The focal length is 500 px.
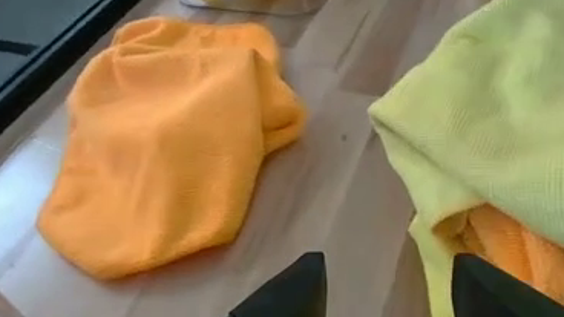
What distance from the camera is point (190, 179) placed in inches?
11.97

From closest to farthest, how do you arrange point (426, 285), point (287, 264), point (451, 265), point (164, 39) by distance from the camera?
point (451, 265), point (426, 285), point (287, 264), point (164, 39)

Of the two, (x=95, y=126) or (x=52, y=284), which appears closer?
(x=52, y=284)

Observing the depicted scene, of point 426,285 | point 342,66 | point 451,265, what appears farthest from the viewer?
point 342,66

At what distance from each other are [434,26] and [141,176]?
26.4 cm

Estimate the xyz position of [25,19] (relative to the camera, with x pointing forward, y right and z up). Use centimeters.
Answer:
(241.5, -112.5, 61.3)

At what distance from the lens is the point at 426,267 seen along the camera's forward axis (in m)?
0.243

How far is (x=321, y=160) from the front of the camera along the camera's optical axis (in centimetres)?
33.2

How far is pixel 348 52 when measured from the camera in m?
0.409

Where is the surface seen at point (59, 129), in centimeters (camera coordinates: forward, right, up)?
(40.4, -16.7, 2.1)

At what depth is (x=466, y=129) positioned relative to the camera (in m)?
0.222

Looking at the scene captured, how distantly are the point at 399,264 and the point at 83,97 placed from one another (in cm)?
25.3

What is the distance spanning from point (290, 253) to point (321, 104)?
0.128 meters

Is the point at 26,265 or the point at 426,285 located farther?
the point at 26,265

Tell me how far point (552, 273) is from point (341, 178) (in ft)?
0.511

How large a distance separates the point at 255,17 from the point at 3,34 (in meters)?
2.237

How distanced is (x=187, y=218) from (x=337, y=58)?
188 mm

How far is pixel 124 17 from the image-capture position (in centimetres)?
50.6

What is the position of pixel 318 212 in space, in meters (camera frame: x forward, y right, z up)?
(0.302, 0.023, -0.033)

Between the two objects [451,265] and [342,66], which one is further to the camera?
[342,66]

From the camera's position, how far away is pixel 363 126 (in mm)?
346

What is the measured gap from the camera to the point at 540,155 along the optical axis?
18.9 cm

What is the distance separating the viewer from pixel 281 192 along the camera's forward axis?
31.9cm
